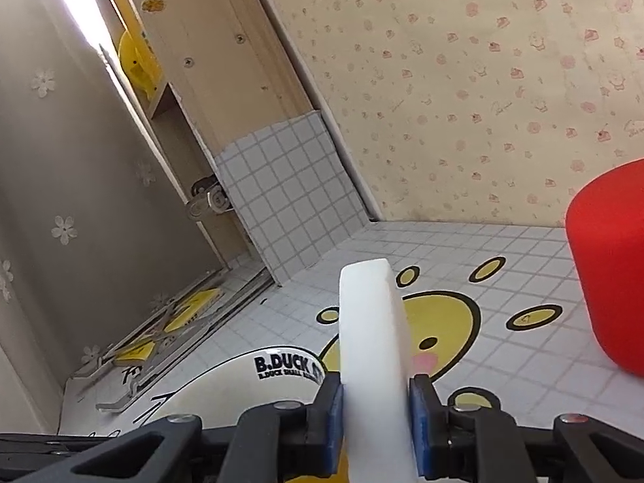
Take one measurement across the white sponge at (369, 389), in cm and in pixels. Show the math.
Actual size ≈ 1.7 cm
Endpoints: (344, 391), (407, 387)
Size in pixels = sqrt((407 - 344)^2 + (391 - 387)^2) = 63 px
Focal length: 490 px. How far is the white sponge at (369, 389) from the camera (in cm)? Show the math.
Distance from the camera = focal length * actual size / size in pixels = 490 * 1.7 / 63 = 13.2 cm
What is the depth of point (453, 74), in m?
0.354
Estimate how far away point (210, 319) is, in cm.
50.6
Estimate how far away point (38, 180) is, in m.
0.509
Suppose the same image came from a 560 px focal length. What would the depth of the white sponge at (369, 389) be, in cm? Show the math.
Distance from the camera = focal length * actual size / size in pixels = 560 * 1.7 / 63 = 15.1 cm
